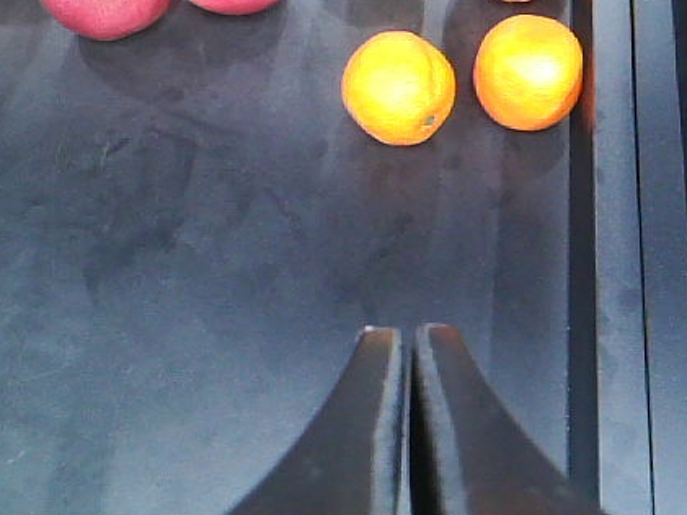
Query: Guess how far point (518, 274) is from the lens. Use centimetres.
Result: About 50.3 cm.
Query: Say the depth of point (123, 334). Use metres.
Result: That's 0.500 m.
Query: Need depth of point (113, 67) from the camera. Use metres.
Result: Around 0.595 m.
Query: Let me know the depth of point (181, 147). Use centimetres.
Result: Close to 56.0 cm.
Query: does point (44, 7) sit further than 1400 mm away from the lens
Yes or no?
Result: no
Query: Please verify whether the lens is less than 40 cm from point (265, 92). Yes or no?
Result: no
